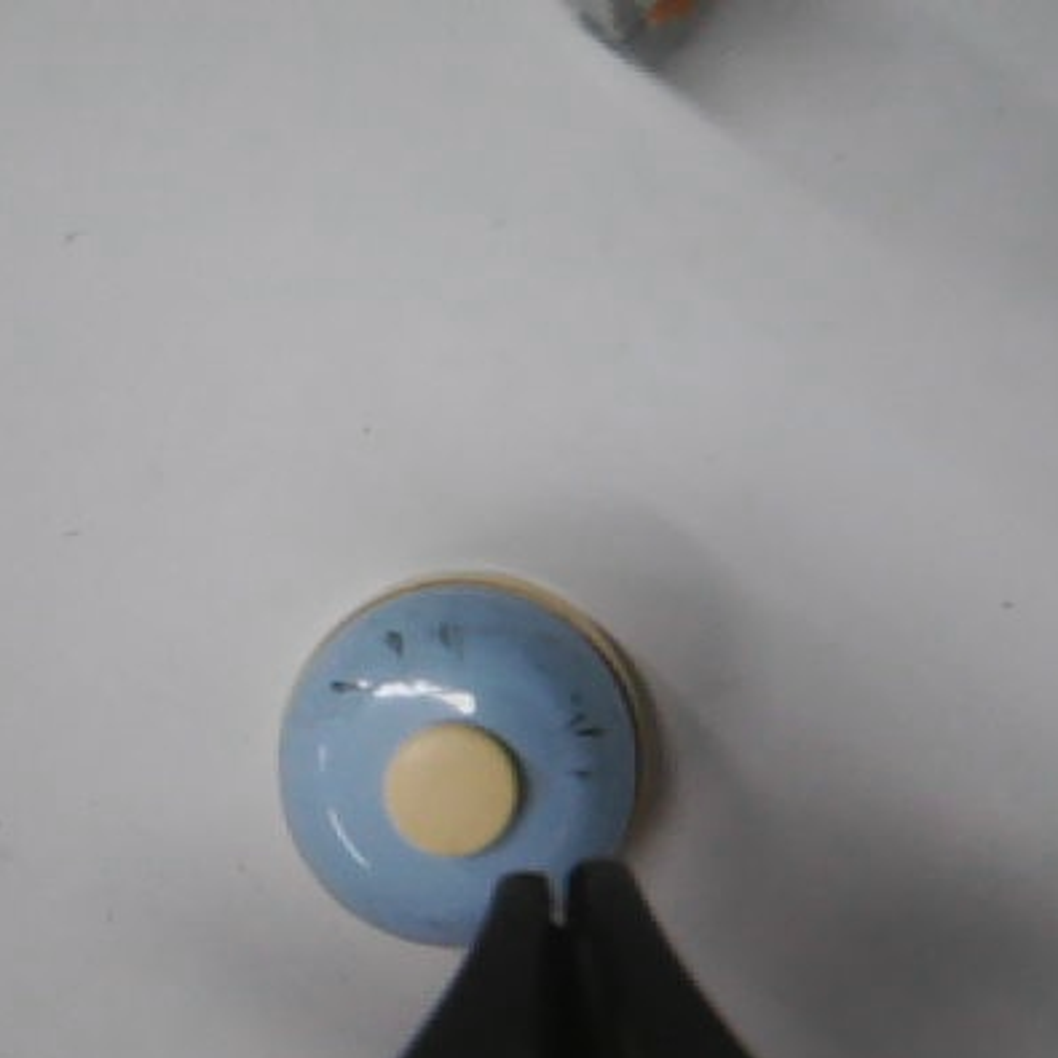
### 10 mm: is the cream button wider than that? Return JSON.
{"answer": true}

